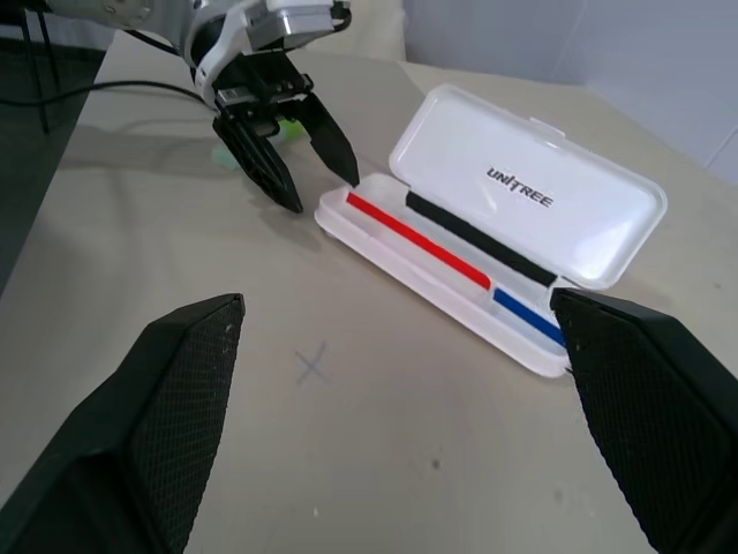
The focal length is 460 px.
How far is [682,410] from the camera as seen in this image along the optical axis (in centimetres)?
6.3

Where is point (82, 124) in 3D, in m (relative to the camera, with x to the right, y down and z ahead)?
(-0.240, -0.129, 0.386)

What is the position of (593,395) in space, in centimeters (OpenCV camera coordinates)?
(4.4, 2.3, 8.5)

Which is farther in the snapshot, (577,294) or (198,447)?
(577,294)

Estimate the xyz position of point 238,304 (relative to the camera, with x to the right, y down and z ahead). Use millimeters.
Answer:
(-27, 7, 100)

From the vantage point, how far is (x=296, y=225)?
33.9 cm

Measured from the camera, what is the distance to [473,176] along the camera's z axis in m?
0.370

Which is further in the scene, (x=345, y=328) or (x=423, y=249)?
(x=423, y=249)

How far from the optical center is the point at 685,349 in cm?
6.8

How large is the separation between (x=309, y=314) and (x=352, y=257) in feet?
0.221

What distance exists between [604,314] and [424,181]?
1.022ft

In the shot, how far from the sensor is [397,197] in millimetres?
392

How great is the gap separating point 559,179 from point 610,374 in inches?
11.84

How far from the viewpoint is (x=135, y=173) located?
1.142 ft

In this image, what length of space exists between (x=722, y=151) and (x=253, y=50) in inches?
28.80

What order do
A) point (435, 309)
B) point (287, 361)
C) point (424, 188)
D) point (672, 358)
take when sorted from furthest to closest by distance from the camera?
point (424, 188), point (435, 309), point (287, 361), point (672, 358)

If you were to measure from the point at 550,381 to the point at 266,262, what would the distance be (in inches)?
7.61

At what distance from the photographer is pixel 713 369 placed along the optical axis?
64 millimetres

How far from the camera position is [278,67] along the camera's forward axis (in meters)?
0.322

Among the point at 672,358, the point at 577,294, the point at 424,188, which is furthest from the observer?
the point at 424,188

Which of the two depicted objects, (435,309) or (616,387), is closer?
(616,387)

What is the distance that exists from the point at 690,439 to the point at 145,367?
0.253 ft

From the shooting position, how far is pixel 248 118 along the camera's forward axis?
0.317 metres
